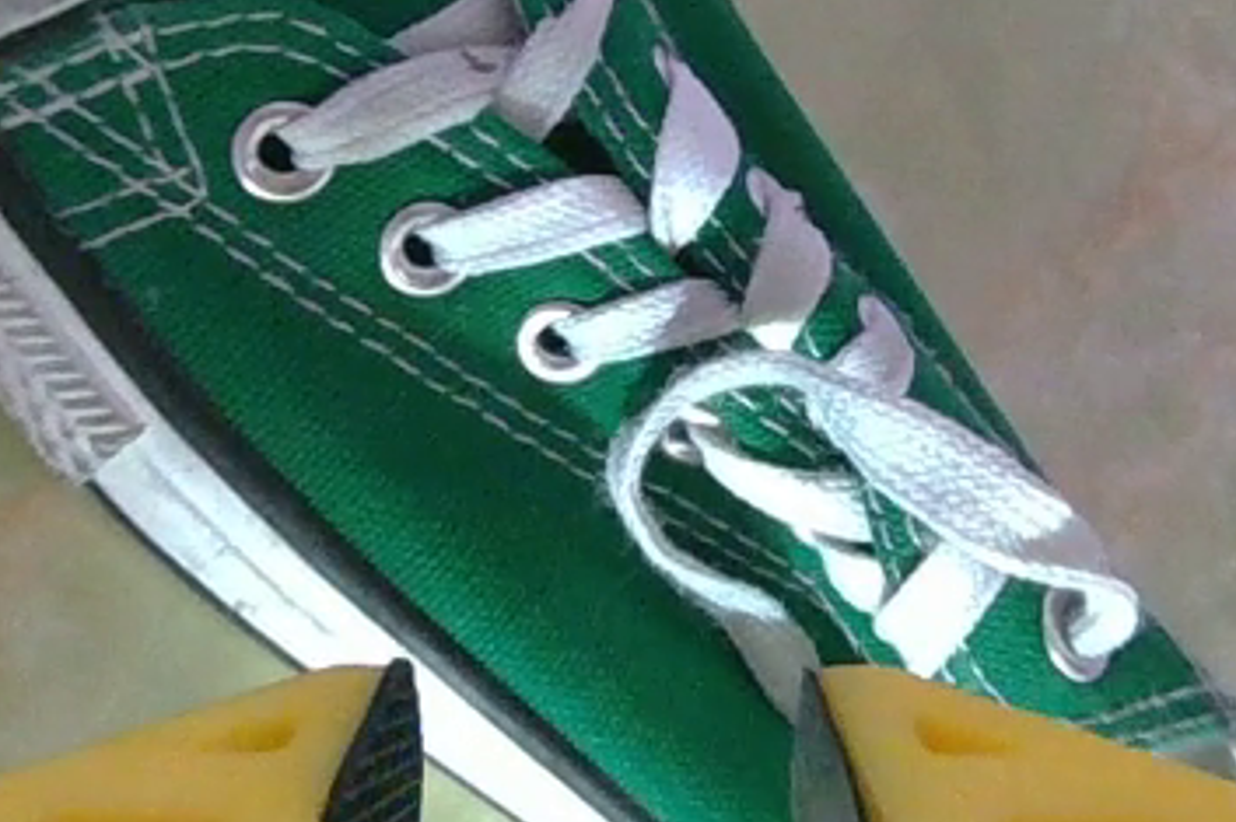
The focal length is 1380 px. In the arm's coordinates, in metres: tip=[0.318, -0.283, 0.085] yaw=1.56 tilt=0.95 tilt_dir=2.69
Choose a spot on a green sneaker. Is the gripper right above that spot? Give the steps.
Green sneaker: pixel (330, 141)
Where the gripper would land: (378, 651)
Error right in the picture ≈ -0.013 m
Error up in the picture ≈ 0.044 m
Picture right, in the arm's axes = (cos(yaw), sin(yaw)) = (cos(1.56), sin(1.56)) = (0.011, 1.000)
Picture up, in the arm's axes = (-sin(yaw), cos(yaw)) = (-1.000, 0.011)
Move = error right × picture right + error up × picture up = -0.013 × (0.011, 1.000) + 0.044 × (-1.000, 0.011) = (-0.044, -0.013) m
Target = tip + move = (0.318, -0.283) + (-0.044, -0.013) = (0.274, -0.296) m
Distance to move = √((-0.044)² + (-0.013)²) = 0.046 m
Lined up (within 0.02 m)? 0.046 ≥ 0.02, so no
